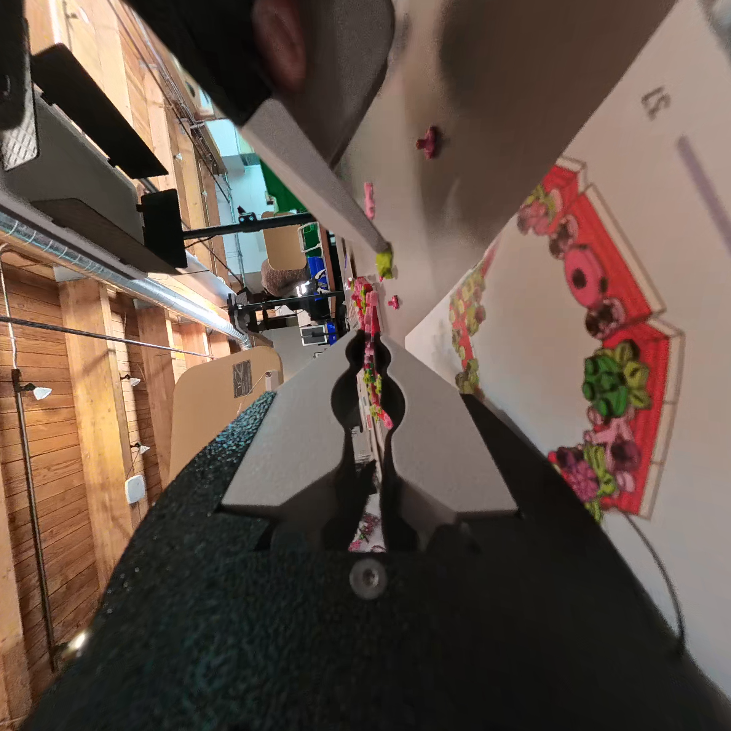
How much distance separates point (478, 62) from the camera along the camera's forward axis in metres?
0.08

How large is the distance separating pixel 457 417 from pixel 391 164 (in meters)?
0.16

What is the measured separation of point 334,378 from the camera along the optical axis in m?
0.10

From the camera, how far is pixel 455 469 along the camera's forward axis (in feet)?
0.24

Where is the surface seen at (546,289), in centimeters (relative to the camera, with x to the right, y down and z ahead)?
(4.1, -1.7, 7.0)

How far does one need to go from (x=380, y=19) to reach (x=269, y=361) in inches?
21.10

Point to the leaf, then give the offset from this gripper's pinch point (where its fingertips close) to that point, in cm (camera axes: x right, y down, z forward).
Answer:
(384, 263), offset (0.9, -3.1, -1.3)

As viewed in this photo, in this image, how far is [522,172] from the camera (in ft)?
0.24

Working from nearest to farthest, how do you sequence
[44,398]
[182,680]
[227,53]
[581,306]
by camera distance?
[182,680] → [581,306] → [227,53] → [44,398]

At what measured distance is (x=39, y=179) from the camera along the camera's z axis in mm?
414

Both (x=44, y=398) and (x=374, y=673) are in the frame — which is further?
(x=44, y=398)

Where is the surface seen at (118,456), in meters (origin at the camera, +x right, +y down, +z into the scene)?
(-2.493, 0.917, 3.097)

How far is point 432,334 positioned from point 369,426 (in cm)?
33.9

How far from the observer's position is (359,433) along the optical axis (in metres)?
2.08

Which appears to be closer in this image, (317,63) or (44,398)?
(317,63)

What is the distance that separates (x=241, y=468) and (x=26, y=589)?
3876mm

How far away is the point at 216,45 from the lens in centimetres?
8.2

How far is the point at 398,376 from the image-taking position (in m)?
0.10
